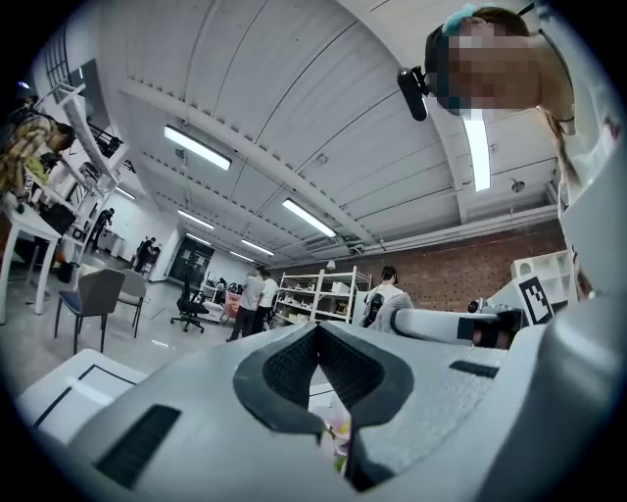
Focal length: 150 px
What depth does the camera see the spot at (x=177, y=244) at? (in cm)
429.5cm
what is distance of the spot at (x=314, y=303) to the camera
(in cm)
340.9cm
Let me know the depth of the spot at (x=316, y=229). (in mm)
3857mm
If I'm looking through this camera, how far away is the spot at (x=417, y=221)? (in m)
2.560m
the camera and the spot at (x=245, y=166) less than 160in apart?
yes
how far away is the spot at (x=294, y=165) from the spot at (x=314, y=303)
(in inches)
115.1in
